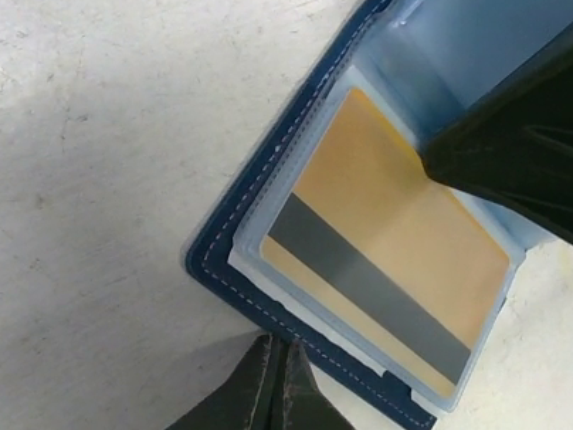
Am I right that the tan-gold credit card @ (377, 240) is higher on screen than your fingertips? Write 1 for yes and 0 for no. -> 1
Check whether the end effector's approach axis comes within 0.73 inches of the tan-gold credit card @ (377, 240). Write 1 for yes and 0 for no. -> 0
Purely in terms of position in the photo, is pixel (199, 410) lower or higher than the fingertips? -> lower
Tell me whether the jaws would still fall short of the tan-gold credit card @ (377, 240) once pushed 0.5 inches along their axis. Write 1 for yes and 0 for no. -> 1
